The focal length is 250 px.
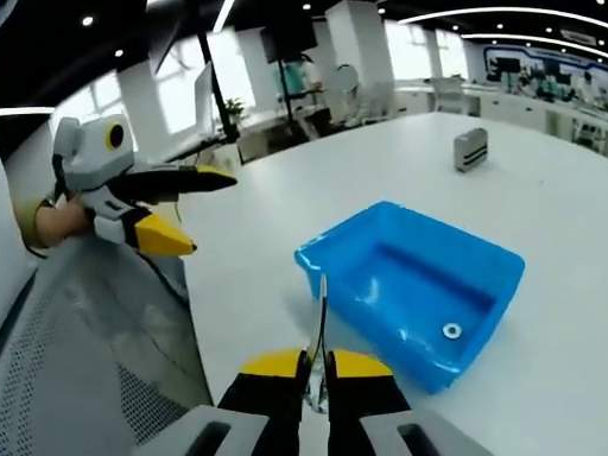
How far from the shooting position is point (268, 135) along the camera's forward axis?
277.1 cm

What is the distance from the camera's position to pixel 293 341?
0.657 feet

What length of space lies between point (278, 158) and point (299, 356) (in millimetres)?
684

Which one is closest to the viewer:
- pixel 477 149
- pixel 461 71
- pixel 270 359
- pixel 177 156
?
pixel 270 359

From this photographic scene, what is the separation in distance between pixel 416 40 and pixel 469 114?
11.207 ft

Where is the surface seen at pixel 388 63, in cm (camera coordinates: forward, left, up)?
(326.7, -134.6, 266.9)

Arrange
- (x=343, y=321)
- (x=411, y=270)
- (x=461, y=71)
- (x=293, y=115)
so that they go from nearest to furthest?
(x=343, y=321), (x=411, y=270), (x=293, y=115), (x=461, y=71)

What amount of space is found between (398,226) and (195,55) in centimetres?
438.4

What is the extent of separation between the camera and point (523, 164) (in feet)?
1.241

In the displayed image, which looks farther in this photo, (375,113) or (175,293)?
(375,113)

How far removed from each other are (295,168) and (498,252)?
507mm

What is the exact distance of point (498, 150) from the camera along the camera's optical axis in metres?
0.465

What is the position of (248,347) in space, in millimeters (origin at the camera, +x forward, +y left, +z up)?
(203, 50, -106)

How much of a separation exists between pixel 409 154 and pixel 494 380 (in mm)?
508

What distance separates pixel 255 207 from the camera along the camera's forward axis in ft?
1.484

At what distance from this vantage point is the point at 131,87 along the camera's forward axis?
2815 millimetres

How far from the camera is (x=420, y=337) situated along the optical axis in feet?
0.552

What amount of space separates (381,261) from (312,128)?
232.2 centimetres

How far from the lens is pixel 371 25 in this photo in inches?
111.53

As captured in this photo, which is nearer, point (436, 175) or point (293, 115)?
point (436, 175)

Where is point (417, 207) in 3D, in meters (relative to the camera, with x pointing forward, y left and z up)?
(0.334, -0.162, 0.030)

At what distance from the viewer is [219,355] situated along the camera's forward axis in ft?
0.655

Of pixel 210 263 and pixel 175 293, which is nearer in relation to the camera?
pixel 175 293
